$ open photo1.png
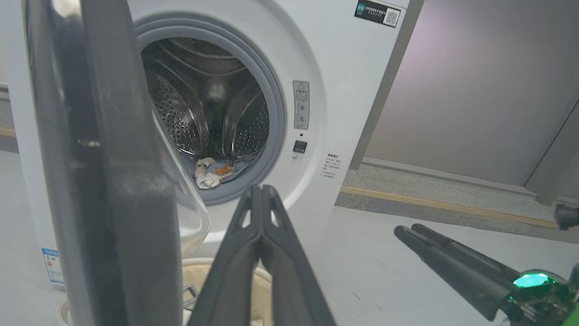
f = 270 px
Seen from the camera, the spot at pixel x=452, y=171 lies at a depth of 4.9 feet.
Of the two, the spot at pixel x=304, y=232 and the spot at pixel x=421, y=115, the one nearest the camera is the spot at pixel x=304, y=232.
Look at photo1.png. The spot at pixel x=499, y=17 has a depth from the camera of 3.7 feet.
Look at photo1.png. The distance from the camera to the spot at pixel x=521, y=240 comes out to 4.2 feet.
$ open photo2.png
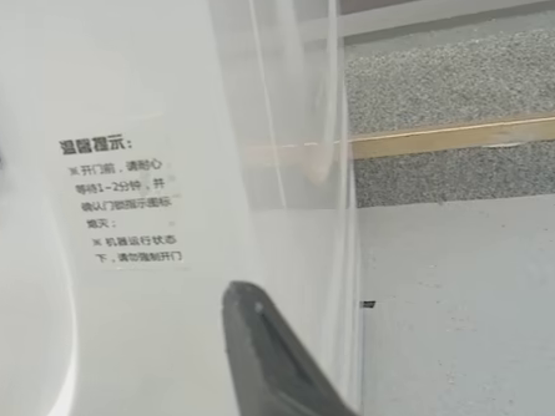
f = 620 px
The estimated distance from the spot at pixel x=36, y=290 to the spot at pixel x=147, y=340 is 0.2 feet.
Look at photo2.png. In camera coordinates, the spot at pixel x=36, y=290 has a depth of 0.8 feet.
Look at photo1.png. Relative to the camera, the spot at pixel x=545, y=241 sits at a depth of 4.3 feet.
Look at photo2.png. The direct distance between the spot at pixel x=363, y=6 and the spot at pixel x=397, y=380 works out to 2.0 feet.
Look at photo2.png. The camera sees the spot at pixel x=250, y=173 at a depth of 0.6 feet.
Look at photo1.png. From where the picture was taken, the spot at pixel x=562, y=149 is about 4.4 feet away.
